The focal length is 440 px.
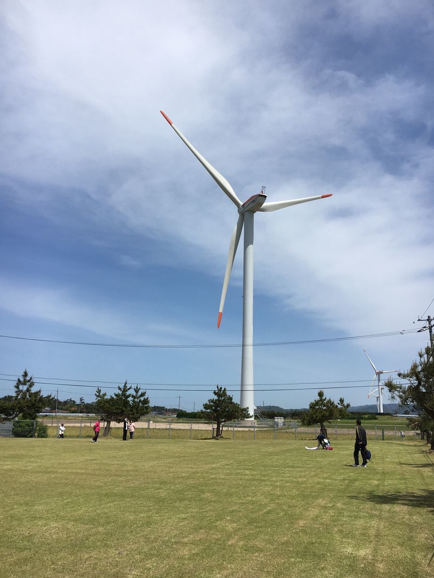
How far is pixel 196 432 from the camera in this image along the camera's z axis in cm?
4912

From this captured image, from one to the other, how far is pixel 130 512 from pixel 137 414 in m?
30.3

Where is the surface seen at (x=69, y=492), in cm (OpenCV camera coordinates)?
(-391, 540, 1175)

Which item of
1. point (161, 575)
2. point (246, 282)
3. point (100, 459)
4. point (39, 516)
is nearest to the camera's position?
point (161, 575)

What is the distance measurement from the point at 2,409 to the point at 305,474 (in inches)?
1335

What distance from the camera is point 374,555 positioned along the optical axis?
683cm

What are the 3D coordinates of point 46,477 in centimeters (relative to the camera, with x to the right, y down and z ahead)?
(-550, 609, 1432)

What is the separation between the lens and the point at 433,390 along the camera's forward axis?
10262 mm

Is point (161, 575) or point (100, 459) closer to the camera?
point (161, 575)

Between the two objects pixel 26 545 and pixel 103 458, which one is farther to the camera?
pixel 103 458

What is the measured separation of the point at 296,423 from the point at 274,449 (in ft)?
55.9

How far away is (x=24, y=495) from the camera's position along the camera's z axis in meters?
11.2

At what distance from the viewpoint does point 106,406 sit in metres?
37.7

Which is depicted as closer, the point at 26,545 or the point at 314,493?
the point at 26,545

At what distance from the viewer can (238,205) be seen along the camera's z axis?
200ft

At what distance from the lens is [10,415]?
4116 cm

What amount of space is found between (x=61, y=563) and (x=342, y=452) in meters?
21.5

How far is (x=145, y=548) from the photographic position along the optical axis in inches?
281

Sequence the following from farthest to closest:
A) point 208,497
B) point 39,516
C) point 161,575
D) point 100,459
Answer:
point 100,459 > point 208,497 > point 39,516 > point 161,575

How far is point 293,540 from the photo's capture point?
7.54 meters

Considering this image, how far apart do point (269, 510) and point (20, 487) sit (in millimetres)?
7229

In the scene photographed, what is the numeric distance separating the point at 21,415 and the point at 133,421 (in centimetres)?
1204

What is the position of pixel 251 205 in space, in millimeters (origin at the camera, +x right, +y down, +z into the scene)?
(4593, -11038, 58819)
